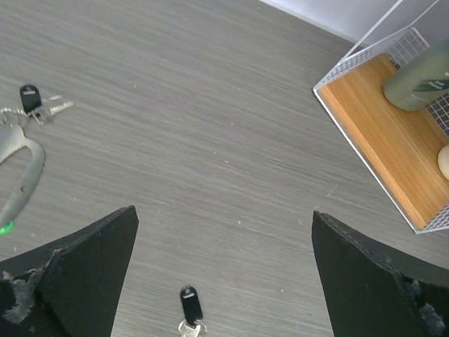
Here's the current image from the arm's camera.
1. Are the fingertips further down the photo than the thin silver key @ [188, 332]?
no
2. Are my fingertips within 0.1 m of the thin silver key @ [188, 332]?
no
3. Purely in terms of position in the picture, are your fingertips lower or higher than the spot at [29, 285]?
higher
